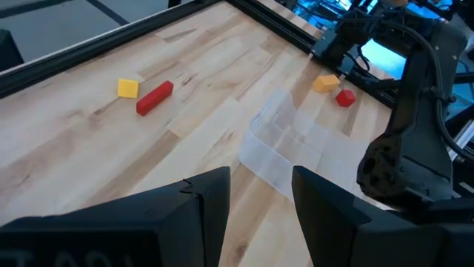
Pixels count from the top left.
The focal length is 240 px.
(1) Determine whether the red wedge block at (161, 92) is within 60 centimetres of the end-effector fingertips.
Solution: Yes
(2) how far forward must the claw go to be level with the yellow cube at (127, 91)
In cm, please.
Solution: 30.5
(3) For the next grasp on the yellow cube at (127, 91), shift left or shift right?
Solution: left
